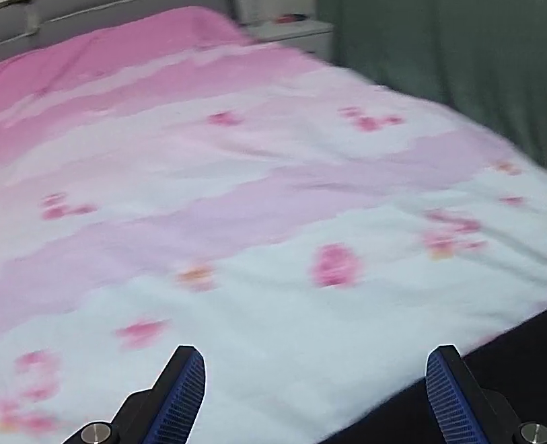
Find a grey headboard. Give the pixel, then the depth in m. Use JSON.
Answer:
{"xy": [52, 19], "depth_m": 1.470}

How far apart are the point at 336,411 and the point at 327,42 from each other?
213.2cm

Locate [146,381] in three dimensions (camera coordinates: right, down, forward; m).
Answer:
(-0.135, 0.162, 0.390)

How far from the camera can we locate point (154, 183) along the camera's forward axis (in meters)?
0.67

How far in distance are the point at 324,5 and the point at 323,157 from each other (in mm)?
1789

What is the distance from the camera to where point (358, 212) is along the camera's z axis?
59.1cm

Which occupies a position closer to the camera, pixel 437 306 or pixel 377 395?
pixel 377 395

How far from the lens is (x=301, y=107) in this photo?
33.94 inches

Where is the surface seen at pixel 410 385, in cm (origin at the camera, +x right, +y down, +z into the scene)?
(14.1, 17.1, 38.7)

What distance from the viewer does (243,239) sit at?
1.836ft

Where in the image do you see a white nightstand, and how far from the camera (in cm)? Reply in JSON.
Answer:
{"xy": [301, 33], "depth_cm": 206.6}

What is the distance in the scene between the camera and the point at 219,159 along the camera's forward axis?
71.6 centimetres

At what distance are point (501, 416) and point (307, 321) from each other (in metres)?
0.38

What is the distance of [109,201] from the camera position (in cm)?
63.7

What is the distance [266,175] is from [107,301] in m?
0.32

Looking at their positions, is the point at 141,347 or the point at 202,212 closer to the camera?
the point at 141,347

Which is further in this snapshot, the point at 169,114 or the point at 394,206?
the point at 169,114

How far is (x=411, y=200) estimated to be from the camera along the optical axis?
2.003 feet

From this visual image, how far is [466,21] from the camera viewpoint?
4.487 ft
